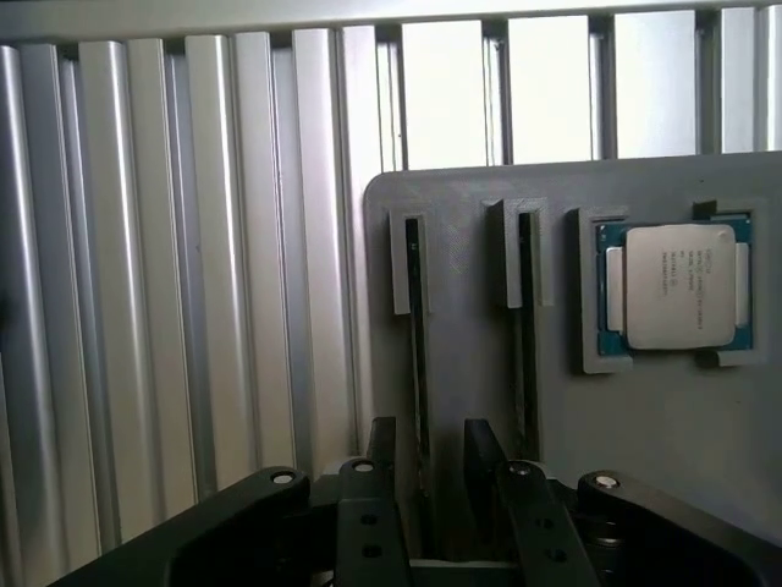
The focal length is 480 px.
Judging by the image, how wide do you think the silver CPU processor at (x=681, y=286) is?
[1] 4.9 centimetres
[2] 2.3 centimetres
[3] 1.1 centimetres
1
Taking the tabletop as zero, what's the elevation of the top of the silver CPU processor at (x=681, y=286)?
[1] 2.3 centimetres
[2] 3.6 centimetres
1
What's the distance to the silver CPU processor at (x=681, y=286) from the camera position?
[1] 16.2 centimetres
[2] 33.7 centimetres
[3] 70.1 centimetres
1
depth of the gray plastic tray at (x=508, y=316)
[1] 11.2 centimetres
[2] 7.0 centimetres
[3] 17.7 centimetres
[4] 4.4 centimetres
3
